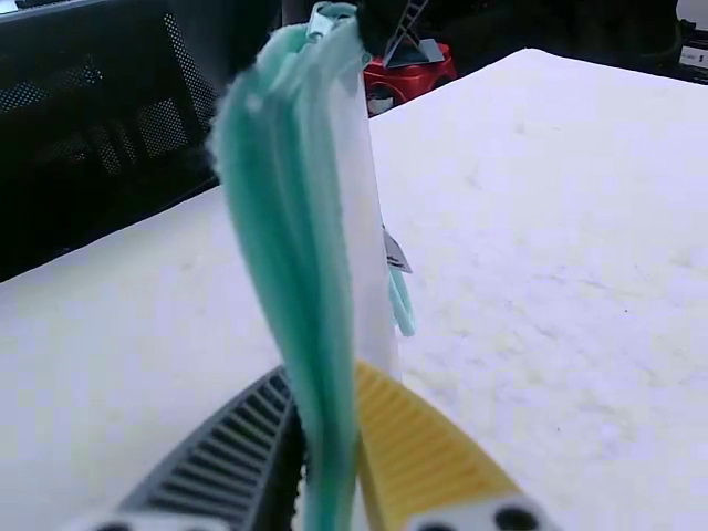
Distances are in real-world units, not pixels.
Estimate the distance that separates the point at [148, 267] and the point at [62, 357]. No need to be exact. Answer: It comes to 10 centimeters.
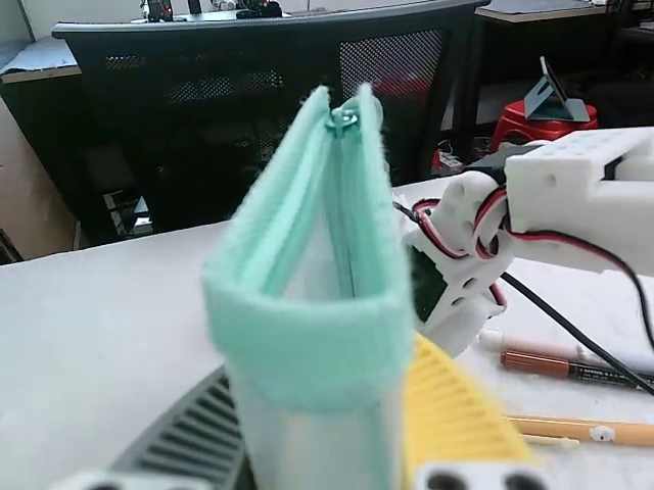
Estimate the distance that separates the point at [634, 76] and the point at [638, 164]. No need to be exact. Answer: It comes to 231 centimeters.
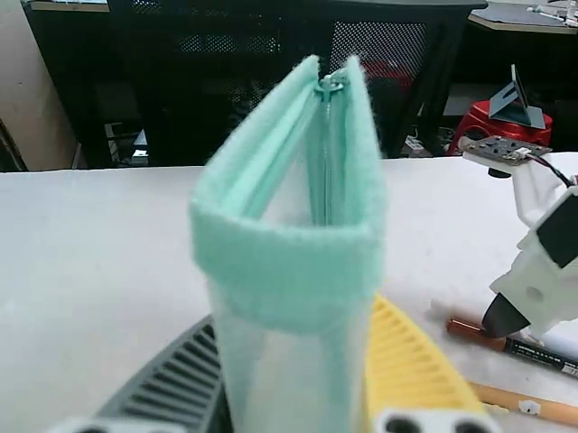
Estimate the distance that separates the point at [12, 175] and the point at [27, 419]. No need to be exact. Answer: It comes to 29 centimeters.
